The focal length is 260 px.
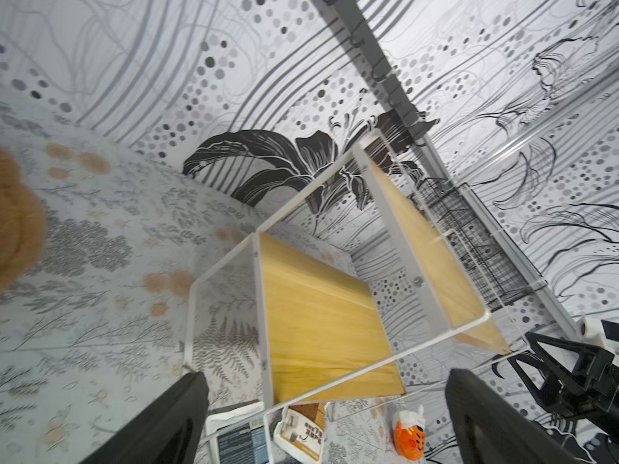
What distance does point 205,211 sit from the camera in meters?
0.55

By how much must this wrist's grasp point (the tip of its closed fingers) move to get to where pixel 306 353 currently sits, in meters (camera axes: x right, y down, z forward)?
(-0.008, 0.083, 0.213)

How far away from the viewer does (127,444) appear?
67mm

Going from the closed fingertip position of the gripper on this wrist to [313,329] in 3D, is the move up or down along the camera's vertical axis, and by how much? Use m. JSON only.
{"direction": "down", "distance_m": 0.068}

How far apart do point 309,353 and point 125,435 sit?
0.26 m

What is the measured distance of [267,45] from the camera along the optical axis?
1.433 ft

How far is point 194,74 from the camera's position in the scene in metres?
0.44

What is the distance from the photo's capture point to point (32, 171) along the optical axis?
356mm

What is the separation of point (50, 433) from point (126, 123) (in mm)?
416

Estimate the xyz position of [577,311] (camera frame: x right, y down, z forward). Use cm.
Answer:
(64.3, 17.8, 59.2)

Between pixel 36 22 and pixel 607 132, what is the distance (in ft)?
3.86

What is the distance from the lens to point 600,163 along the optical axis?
25.27 inches

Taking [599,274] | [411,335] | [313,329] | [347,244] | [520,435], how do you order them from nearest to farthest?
1. [520,435]
2. [313,329]
3. [599,274]
4. [411,335]
5. [347,244]

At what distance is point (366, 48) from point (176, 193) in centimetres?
42.1

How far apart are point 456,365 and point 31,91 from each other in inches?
40.90

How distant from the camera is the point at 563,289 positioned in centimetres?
62.0

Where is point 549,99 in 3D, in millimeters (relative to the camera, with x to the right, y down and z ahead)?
(680, -352, 707)

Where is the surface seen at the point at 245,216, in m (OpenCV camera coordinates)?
(-0.153, -0.034, 0.636)

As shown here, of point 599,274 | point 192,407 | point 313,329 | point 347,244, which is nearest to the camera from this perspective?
point 192,407

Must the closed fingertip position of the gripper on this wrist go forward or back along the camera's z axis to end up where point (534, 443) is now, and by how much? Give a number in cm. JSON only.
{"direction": "back", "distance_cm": 3.8}

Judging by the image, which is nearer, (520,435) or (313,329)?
(520,435)

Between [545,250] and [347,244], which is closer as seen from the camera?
[545,250]

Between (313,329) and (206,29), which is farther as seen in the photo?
(206,29)

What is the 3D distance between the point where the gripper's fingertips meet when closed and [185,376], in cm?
4.9

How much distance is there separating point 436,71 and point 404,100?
0.10 metres

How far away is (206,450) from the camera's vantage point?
0.33 metres

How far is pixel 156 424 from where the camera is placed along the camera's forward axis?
76 millimetres
